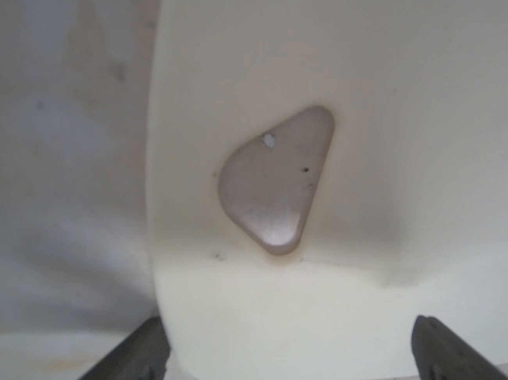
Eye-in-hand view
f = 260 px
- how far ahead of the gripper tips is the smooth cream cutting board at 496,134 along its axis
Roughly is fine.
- 1 centimetre
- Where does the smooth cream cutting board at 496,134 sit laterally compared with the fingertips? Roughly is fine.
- 6 centimetres to the right
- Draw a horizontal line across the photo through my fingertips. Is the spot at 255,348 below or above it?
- below
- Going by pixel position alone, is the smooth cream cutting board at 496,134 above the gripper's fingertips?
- yes
